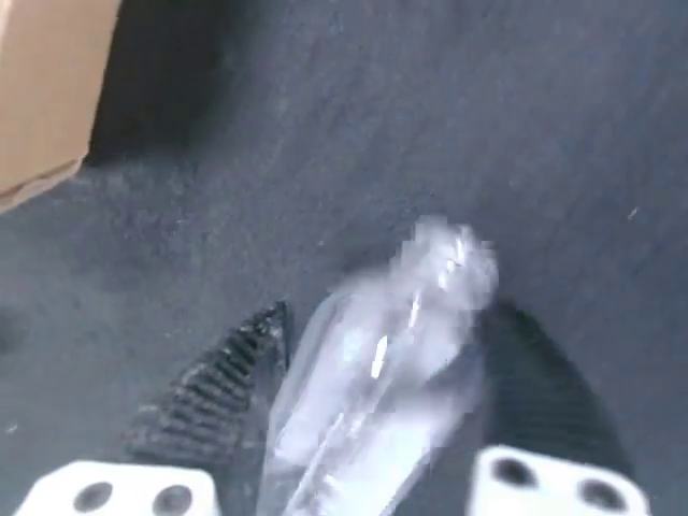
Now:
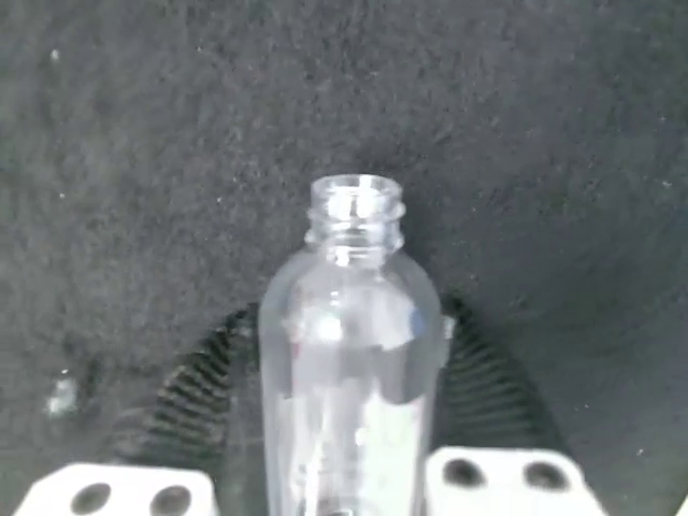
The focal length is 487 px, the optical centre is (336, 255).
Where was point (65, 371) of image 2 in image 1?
out of view
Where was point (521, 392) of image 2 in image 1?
on the gripper
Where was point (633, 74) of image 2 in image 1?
out of view
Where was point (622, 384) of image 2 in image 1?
out of view
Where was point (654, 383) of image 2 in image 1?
out of view
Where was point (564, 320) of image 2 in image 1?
out of view
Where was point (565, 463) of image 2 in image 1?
on the gripper
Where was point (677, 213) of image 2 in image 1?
out of view
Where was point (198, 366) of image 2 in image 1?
on the gripper
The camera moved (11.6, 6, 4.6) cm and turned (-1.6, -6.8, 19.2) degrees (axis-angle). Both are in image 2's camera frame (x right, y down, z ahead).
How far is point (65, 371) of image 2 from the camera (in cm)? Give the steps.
In image 1: out of view, so can't triangulate
Depth: about 13.7 cm
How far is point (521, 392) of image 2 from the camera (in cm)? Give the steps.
In image 1: it moves with the camera, so can't triangulate
Depth: about 9.4 cm
